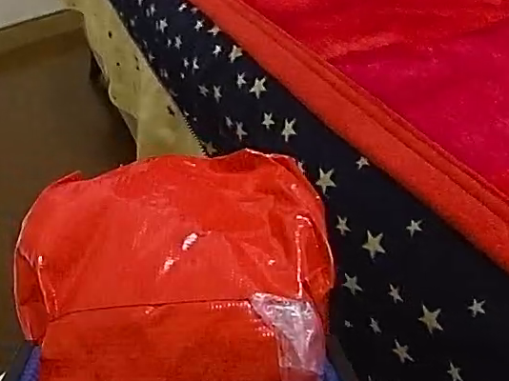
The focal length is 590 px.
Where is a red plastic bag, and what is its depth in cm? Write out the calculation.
Location: (169, 285)
Endpoints: (19, 320), (326, 299)
Size in the image = √((326 - 19)² + (320 - 299)²) = 308 px
Real size ≈ 6.4 cm
Depth = focal length × real size / size in the image = 590 × 6.4 / 308 = 12.3 cm
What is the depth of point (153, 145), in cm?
53.6
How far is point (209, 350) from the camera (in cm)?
10.6
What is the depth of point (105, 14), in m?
0.762
